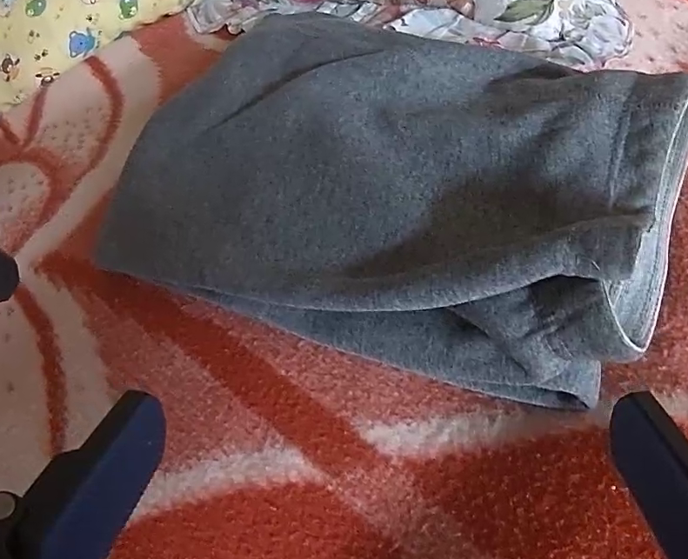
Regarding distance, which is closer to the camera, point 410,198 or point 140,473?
point 140,473

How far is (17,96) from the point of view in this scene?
19.41 inches

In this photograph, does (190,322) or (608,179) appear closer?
(608,179)

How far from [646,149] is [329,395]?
0.612 ft

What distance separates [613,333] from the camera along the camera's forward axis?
6.92 inches

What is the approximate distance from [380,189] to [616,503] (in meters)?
0.172

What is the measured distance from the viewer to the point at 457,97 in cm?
26.6

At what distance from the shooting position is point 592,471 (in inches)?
7.43

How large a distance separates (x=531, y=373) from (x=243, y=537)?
0.144 meters

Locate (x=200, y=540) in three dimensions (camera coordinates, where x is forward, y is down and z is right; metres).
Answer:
(0.220, 0.121, -0.068)

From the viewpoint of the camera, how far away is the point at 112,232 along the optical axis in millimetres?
304

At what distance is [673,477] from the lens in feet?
0.246

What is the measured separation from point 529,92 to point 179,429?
24.6 centimetres

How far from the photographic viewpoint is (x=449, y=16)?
0.395 m

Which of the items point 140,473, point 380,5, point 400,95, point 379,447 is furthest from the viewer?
point 380,5

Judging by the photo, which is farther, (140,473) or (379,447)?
(379,447)

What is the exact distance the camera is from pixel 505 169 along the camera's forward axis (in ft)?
0.763

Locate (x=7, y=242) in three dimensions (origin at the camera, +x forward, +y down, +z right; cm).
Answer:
(38.0, -2.4, -28.1)

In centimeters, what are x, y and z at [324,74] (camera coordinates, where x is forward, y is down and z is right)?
(28.4, -11.5, -1.2)

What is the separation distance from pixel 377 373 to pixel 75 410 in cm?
17.8

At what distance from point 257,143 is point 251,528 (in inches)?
7.71

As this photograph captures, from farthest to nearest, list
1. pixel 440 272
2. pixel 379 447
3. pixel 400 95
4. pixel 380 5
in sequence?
pixel 380 5
pixel 400 95
pixel 379 447
pixel 440 272

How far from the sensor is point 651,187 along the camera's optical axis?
0.666 feet
